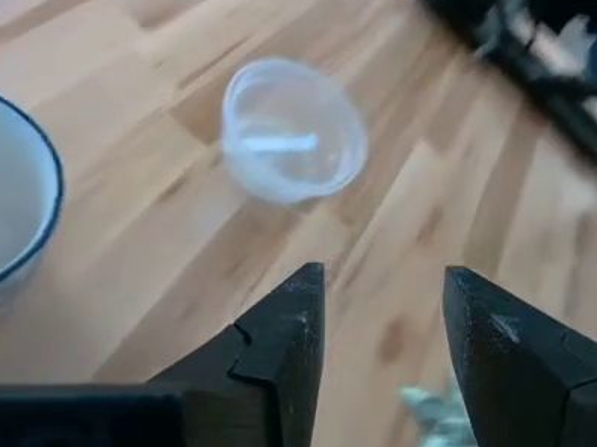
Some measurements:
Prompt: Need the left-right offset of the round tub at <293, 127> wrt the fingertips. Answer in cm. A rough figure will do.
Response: 5 cm to the left

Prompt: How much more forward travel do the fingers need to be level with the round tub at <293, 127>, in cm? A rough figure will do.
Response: 31 cm

